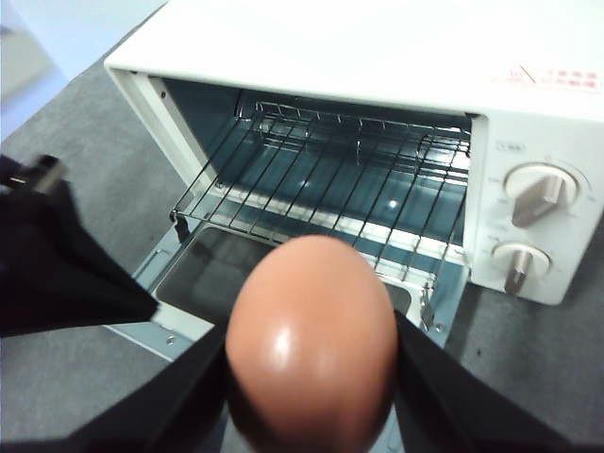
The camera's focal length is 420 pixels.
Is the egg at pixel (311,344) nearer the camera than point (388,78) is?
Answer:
yes
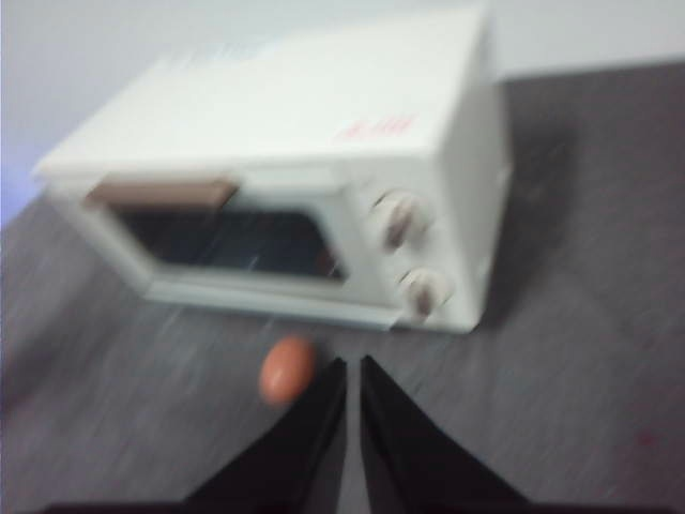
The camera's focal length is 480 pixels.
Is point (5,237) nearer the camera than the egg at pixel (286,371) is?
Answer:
no
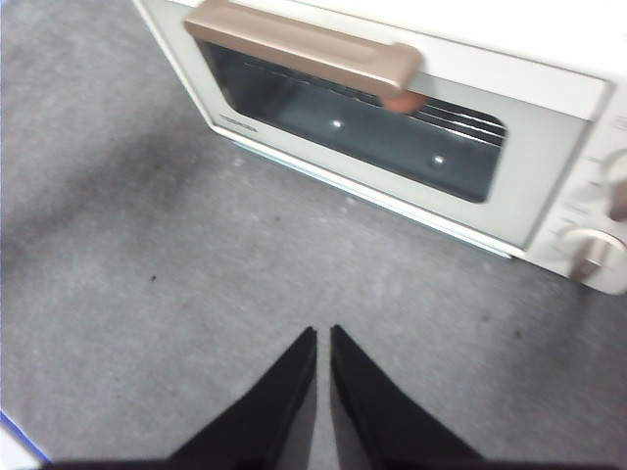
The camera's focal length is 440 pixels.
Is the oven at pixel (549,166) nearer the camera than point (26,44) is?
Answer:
yes
